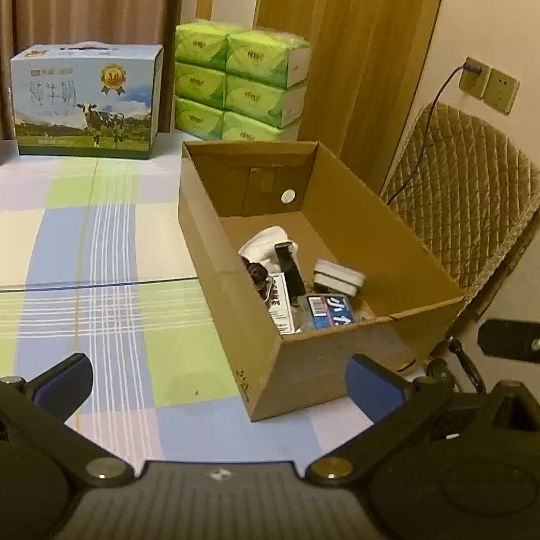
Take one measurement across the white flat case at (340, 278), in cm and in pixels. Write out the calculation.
Actual span ~ 6.2 cm
Opposite edges: (314, 274), (364, 283)
Span in the image = sqrt((364 - 314)**2 + (283 - 274)**2) = 51 px
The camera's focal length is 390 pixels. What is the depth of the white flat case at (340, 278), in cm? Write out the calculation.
Depth = focal length * actual span / span in the image = 390 * 6.2 / 51 = 47.4 cm
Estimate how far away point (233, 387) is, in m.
0.376
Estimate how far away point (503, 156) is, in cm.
62.6
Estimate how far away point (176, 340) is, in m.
0.415
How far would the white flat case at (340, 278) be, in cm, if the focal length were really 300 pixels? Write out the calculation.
Depth = focal length * actual span / span in the image = 300 * 6.2 / 51 = 36.5 cm
